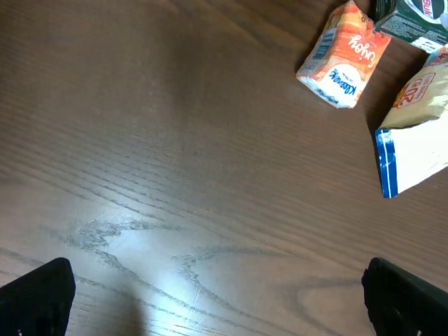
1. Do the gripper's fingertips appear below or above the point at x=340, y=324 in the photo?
above
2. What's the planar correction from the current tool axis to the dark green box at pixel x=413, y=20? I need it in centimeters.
right: 15.6 cm; up: 7.3 cm
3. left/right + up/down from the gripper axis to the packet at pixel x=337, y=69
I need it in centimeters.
right: 9.8 cm; up: 3.7 cm
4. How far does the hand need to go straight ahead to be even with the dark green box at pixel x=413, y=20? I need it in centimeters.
about 19.4 cm
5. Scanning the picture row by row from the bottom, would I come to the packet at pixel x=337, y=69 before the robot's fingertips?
no
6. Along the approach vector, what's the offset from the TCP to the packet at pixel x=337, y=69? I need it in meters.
about 0.184 m
